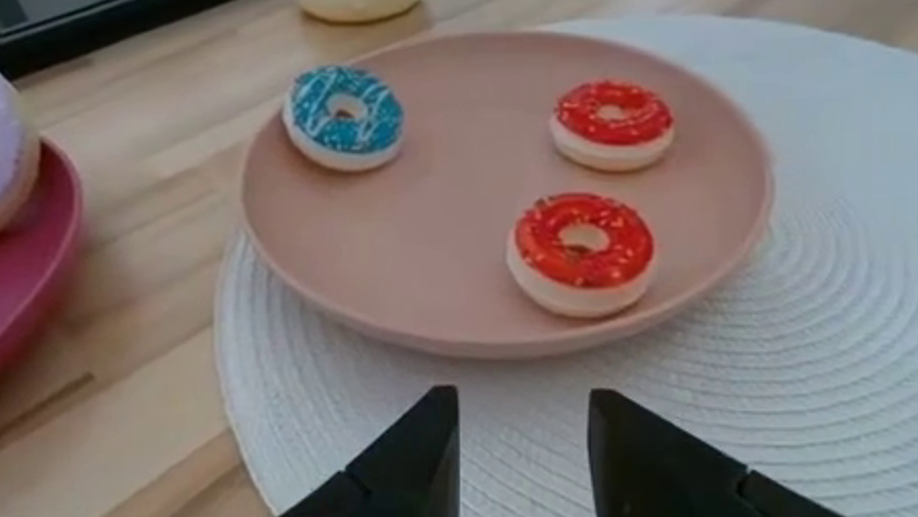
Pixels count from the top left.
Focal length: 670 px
Question: Is the pointing axis of your fingers within 1.5 inches of the blue donut @ (358, 135)?
Answer: no

Question: Is the pointing axis of your fingers within 0.56 inches of the tiny red donut @ (604, 268)?
Answer: no

Question: how far forward must the claw go to be level with the tiny red donut @ (604, 268)
I need it in inches. Round it.
Answer: 4

Question: Determine the axial distance between the fingertips and the blue donut @ (358, 135). I need it in inches. Round it.
Answer: 7

